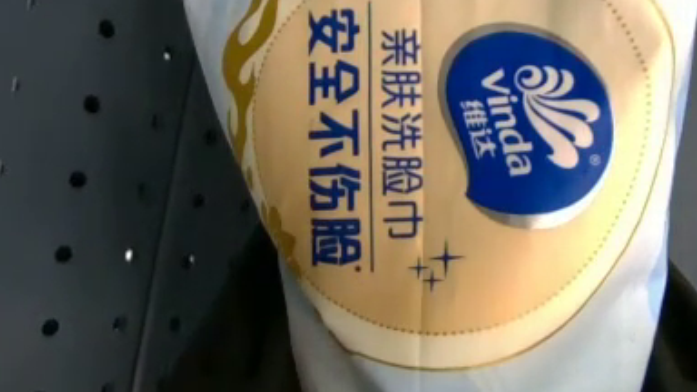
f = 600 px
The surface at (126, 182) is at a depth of 215mm.
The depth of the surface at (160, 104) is 219mm.
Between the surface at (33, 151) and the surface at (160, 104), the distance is 45mm.
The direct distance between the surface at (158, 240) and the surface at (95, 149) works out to 42mm.
